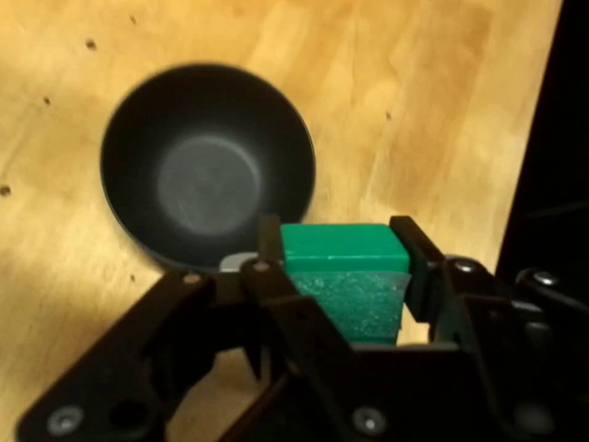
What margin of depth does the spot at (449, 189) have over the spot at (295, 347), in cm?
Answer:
Approximately 38.0 cm
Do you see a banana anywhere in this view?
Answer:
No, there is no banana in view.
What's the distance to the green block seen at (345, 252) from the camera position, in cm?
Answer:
Approximately 14.7 cm
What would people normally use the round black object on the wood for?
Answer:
Holding food
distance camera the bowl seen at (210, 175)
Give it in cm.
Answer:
Approximately 41.5 cm
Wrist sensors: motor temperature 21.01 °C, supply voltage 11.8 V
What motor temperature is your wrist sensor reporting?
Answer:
21.01 °C
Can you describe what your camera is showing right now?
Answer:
My gripper is holding a green block above a light wooden surface, next to an empty black bowl.
